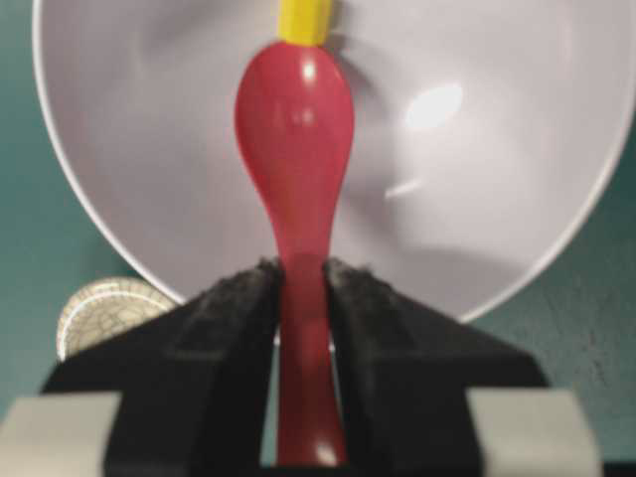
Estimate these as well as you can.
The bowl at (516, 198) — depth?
The camera is separated from the bowl at (516, 198) by 18.9 centimetres.

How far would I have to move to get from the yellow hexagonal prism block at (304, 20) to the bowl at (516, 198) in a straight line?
The vector from the yellow hexagonal prism block at (304, 20) to the bowl at (516, 198) has a length of 8.1 centimetres.

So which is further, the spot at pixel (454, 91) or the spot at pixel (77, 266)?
Of the spot at pixel (454, 91) and the spot at pixel (77, 266), the more remote from the camera is the spot at pixel (77, 266).

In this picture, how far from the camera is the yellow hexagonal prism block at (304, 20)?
The depth of the yellow hexagonal prism block at (304, 20) is 19.1 centimetres.

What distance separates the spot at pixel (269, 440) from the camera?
Looking through the camera, the spot at pixel (269, 440) is about 29.2 centimetres away.

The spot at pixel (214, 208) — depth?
The spot at pixel (214, 208) is at a depth of 20.9 centimetres.

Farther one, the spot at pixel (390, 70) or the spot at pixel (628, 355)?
Comparing how far the spot at pixel (390, 70) and the spot at pixel (628, 355) are from the camera, the farther is the spot at pixel (628, 355).

